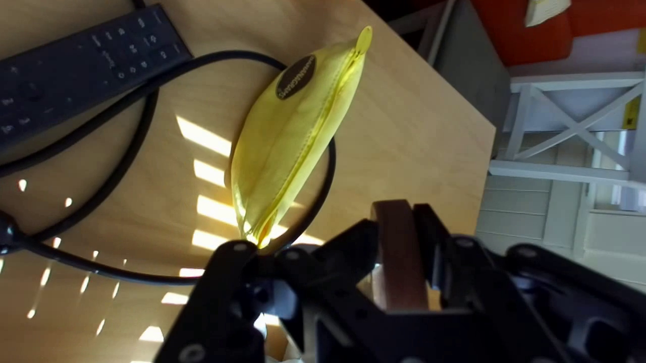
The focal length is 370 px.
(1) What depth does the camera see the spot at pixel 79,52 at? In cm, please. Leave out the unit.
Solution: 24.4
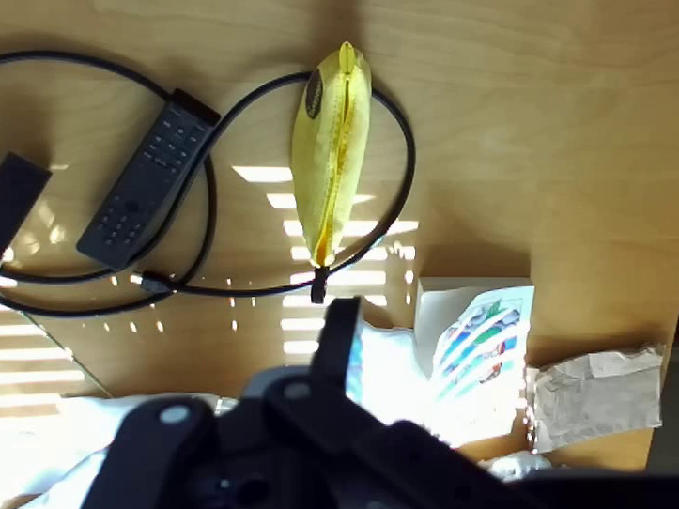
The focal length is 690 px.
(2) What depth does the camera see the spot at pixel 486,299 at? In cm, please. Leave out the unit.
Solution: 71.9
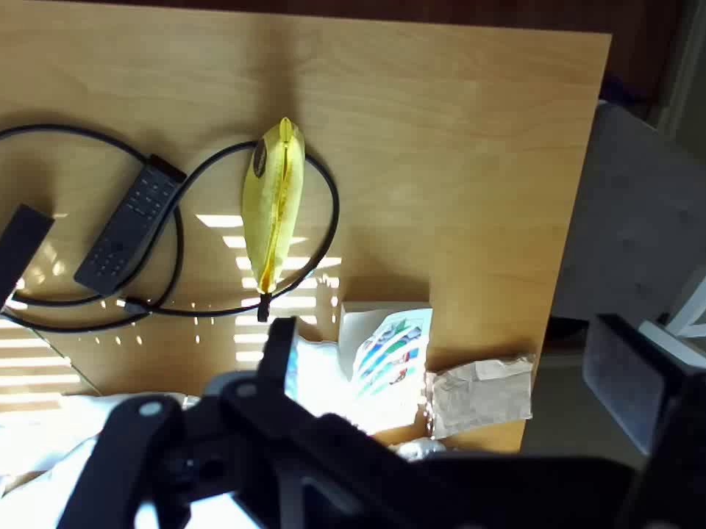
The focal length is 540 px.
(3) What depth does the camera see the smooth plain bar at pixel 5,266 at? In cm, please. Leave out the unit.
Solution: 59.2
